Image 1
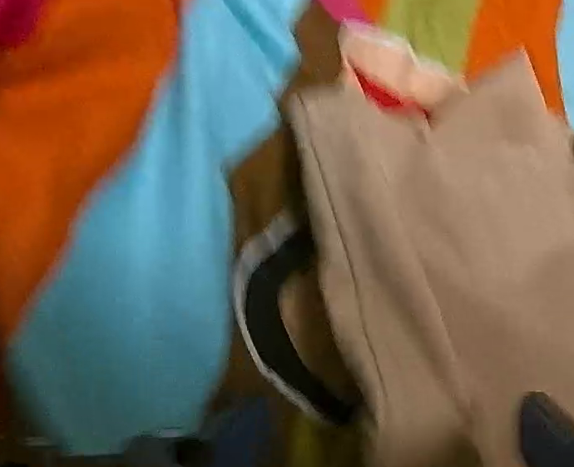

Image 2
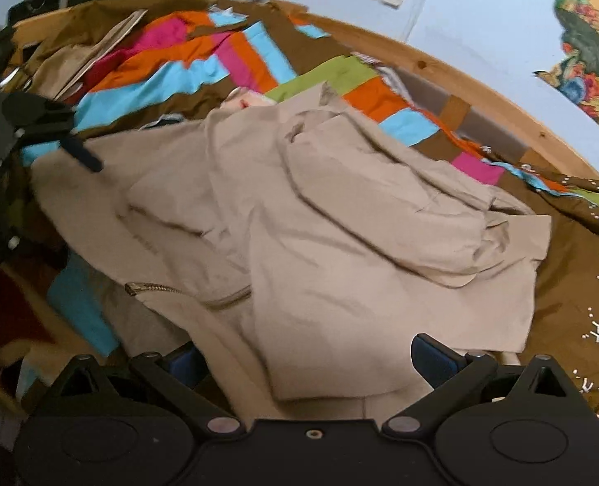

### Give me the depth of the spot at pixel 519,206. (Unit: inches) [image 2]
Close to 14.0 inches.

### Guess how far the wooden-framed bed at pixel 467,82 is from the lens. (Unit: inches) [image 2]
Depth: 19.4 inches.

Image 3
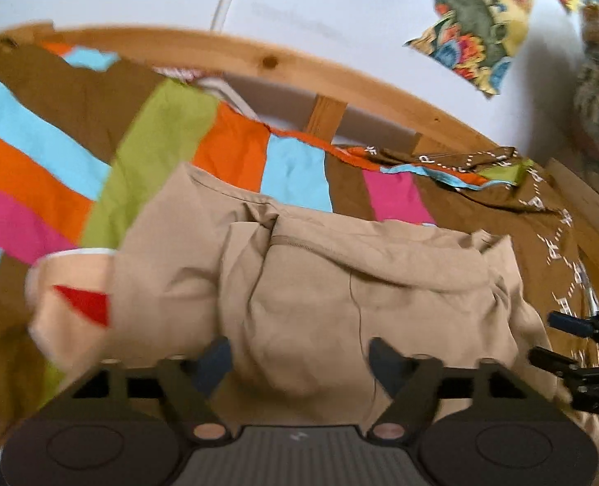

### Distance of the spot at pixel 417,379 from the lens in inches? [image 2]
The depth is 8.6 inches.

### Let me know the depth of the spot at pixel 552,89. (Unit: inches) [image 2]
Close to 16.3 inches.

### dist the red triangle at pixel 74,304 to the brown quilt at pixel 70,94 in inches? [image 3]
Looks like 7.9 inches.

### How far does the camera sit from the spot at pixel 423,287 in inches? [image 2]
The camera is 12.0 inches from the spot at pixel 423,287.

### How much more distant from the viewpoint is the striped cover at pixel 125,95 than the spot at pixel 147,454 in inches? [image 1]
The striped cover at pixel 125,95 sits 3.2 inches further back.

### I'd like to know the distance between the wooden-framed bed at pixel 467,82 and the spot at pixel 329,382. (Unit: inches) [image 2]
Estimated: 24.0 inches.

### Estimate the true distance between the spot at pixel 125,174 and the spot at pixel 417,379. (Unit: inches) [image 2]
It comes to 14.2 inches.

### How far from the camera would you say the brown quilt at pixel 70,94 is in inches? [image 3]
8.1 inches, roughly.

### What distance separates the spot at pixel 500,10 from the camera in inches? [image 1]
17.5 inches.

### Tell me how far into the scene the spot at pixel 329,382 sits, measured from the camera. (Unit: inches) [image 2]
Estimated at 8.1 inches.

